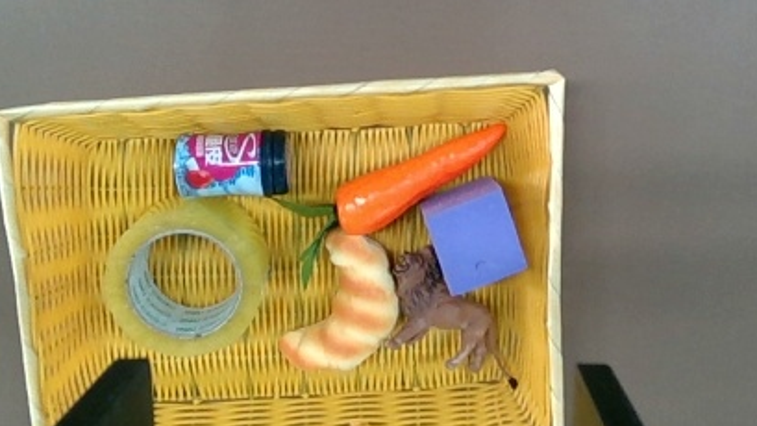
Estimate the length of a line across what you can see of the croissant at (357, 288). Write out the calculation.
Actual size ≈ 10.6 cm
Opposite edges: (321, 369), (378, 242)
Size in the image = √((378 − 321)² + (369 − 242)²) = 139 px
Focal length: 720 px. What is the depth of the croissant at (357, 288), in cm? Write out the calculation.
Distance = focal length × actual size / size in the image = 720 × 10.6 / 139 = 54.9 cm
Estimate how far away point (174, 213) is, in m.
0.507
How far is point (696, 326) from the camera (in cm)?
58.9
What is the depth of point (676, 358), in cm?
59.1
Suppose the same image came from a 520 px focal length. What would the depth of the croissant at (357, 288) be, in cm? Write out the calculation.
Distance = focal length × actual size / size in the image = 520 × 10.6 / 139 = 39.7 cm
